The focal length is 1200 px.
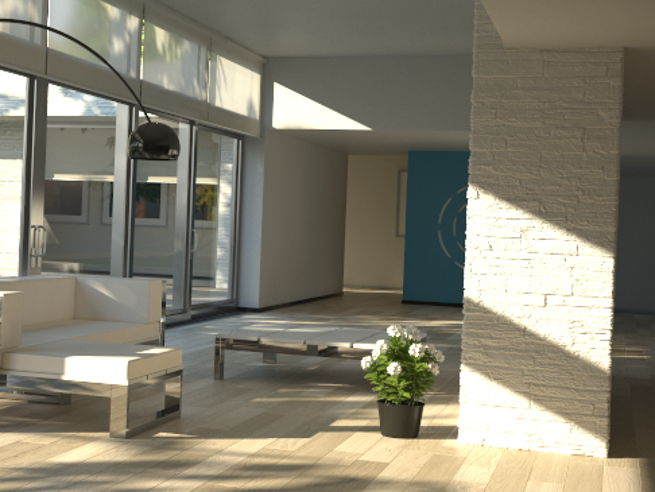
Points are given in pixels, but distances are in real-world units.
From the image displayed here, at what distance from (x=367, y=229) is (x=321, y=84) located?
751 centimetres

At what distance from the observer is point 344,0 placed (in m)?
10.6

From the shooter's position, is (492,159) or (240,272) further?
(240,272)

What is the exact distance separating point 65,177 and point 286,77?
5409 mm

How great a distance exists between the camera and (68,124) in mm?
9238

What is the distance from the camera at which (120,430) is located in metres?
5.62

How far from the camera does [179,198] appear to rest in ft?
39.6

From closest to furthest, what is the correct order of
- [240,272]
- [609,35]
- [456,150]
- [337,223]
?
[609,35] → [240,272] → [456,150] → [337,223]

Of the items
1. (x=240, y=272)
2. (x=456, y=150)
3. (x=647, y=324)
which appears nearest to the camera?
(x=240, y=272)

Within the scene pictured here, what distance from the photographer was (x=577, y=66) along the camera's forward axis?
19.4 feet

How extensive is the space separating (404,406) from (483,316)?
59 centimetres

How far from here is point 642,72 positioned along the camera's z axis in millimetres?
6730

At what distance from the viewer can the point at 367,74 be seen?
45.9 feet

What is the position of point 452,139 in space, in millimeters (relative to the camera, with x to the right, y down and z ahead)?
(1525, -1323, 15085)

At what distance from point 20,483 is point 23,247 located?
13.9ft

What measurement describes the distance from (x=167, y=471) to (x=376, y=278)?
649 inches

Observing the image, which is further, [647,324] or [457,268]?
[457,268]

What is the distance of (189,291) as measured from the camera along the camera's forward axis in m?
12.4

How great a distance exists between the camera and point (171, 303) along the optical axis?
12.0 m

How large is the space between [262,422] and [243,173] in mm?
8217

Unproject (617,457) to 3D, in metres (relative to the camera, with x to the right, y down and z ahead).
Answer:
(1.37, 1.01, 5.93)

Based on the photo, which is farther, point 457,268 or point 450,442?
point 457,268

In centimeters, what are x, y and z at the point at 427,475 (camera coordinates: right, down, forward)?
(42, 98, 522)
